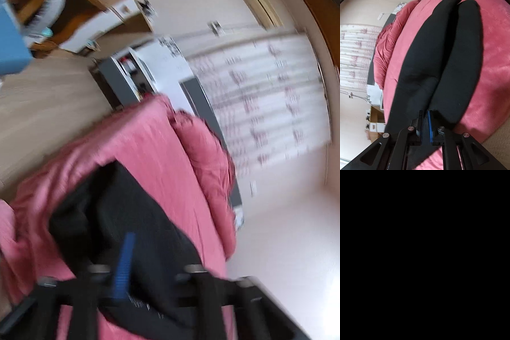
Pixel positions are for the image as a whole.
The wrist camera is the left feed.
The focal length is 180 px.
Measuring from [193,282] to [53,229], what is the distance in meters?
0.128

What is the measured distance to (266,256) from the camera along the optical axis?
205.2 cm

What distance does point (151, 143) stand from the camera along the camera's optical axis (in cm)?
61.3

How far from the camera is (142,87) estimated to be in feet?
5.556

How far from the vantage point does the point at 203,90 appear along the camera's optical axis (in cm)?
178.8

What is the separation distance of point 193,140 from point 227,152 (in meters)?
0.970

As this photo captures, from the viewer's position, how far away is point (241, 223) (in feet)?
8.646

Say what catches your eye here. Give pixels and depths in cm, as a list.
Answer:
- pink bedspread [151,148]: 58.6 cm
- bunched pink duvet [208,148]: 136.8 cm

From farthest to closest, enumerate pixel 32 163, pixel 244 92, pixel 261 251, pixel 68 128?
pixel 261 251
pixel 244 92
pixel 68 128
pixel 32 163

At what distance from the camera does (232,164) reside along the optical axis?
217.6 cm

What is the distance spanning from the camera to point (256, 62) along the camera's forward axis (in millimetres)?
1584

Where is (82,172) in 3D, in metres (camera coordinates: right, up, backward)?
(-0.136, -0.003, -0.252)

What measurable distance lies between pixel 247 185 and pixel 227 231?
1096 mm

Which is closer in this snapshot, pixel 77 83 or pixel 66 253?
pixel 66 253

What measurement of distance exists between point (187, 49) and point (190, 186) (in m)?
1.572

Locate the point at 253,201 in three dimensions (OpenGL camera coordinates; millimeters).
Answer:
(1402, -474, -2626)

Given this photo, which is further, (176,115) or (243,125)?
(243,125)

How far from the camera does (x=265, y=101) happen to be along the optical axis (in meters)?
1.801
